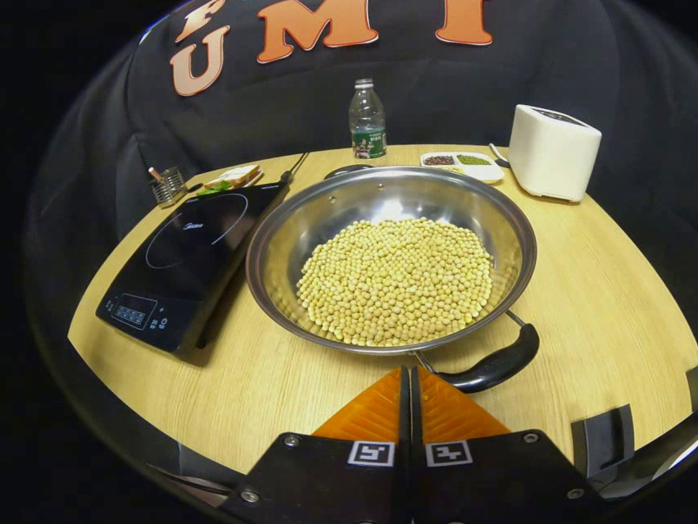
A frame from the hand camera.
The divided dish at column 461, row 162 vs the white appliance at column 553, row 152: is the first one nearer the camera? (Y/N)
N
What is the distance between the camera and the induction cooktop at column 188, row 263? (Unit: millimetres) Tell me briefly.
264 mm from the camera.
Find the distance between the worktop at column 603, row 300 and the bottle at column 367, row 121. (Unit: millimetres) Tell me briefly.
Roughly 423 mm in a straight line.
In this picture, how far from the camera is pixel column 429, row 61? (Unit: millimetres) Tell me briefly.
It's about 476 mm away.
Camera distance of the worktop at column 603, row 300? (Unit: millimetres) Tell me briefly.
Approximately 174 mm.
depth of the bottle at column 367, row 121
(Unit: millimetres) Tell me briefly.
I'd say 353 mm.
